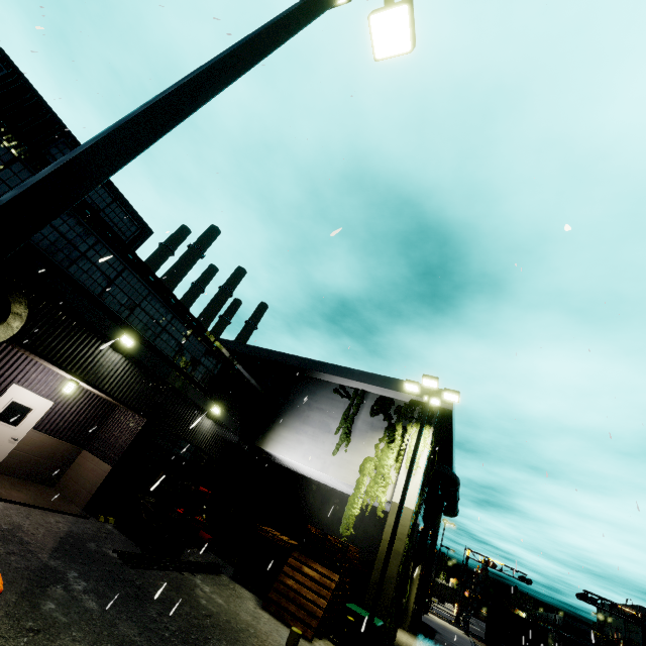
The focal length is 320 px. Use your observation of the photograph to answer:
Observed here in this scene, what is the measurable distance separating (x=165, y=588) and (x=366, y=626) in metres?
6.72

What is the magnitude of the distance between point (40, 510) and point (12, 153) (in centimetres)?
1007

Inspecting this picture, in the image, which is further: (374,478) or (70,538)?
(374,478)

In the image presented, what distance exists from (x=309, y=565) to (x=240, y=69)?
47.7 feet

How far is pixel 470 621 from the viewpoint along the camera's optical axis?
240 feet

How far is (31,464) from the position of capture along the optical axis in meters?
11.4

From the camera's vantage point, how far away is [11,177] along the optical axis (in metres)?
8.52

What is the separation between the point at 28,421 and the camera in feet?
36.6

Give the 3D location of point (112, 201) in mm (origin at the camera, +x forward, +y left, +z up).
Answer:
(13477, 8781, 5075)

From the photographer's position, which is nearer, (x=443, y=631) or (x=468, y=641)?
(x=443, y=631)

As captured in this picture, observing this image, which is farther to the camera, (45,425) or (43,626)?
(45,425)

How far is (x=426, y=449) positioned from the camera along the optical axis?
15336 mm

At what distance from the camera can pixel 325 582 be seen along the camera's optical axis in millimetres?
11320

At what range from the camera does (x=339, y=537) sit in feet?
59.3

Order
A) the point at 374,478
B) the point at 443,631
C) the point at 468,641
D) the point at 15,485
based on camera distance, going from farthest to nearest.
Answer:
the point at 468,641 → the point at 443,631 → the point at 374,478 → the point at 15,485

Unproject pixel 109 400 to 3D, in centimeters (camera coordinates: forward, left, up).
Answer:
(1223, 808, -292)

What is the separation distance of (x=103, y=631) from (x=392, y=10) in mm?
11527

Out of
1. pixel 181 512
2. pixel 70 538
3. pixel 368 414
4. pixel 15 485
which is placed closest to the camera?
pixel 70 538

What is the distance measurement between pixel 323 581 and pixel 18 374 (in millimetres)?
12525

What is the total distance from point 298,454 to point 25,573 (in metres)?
12.4

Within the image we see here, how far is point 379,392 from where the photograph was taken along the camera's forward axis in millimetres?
18125

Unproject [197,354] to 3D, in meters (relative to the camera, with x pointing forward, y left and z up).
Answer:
(14.71, 5.72, -1.45)

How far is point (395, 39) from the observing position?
5480mm
